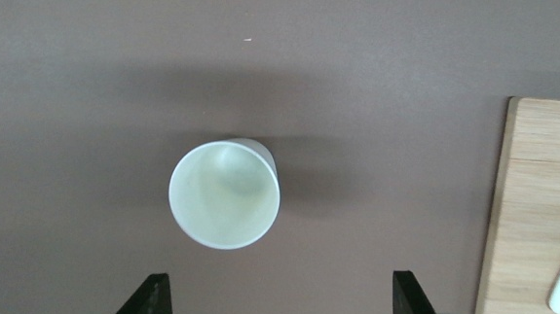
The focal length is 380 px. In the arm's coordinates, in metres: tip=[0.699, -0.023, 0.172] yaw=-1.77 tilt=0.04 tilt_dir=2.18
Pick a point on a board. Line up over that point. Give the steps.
Board: at (538, 228)
Going straight down, the gripper lands at: (297, 179)
Offset right in the image ≈ 0.210 m
Offset up in the image ≈ -0.044 m
Image right, in the arm's axes = (cos(yaw), sin(yaw)) = (cos(-1.77), sin(-1.77)) = (-0.198, -0.980)
Image up, in the arm's axes = (-sin(yaw), cos(yaw)) = (0.980, -0.198)
Move = offset right · image right + offset up · image up = 0.210 · (-0.198, -0.980) + (-0.044) · (0.980, -0.198) = (-0.085, -0.197) m
Goal = tip + move = (0.699, -0.023) + (-0.085, -0.197) = (0.614, -0.220) m
Length of the move = √((-0.085)² + (-0.197)²) = 0.215 m
Lined up to begin with (within 0.02 m)? 0.215 ≥ 0.02, so no
